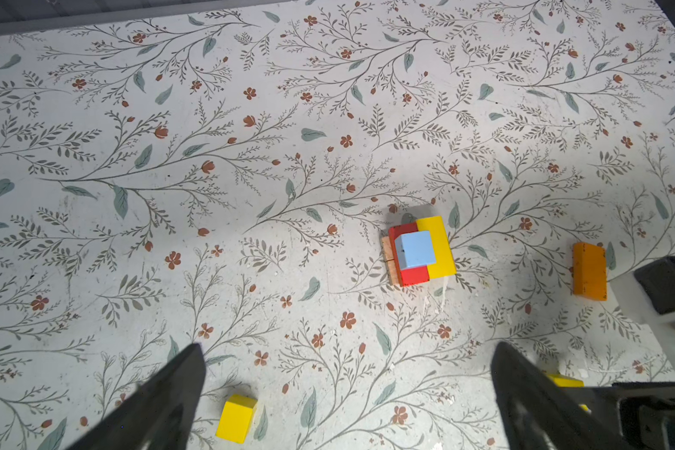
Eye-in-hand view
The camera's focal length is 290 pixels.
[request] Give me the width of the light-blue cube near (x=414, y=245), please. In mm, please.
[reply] 35
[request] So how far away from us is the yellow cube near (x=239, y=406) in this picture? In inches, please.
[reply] 10
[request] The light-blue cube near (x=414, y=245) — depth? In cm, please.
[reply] 28
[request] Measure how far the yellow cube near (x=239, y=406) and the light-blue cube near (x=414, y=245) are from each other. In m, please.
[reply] 0.21
